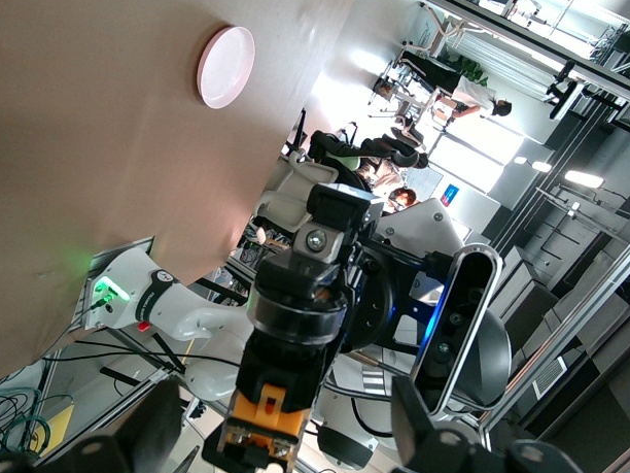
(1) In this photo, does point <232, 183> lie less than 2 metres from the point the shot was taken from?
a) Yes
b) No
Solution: a
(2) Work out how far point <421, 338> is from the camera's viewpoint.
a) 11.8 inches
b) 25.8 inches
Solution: a
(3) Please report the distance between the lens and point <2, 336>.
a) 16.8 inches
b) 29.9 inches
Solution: b
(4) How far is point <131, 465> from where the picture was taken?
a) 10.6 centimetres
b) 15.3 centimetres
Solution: a
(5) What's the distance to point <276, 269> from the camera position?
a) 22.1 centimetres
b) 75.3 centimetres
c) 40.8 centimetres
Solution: a
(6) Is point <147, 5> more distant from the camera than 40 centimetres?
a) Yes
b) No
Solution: a
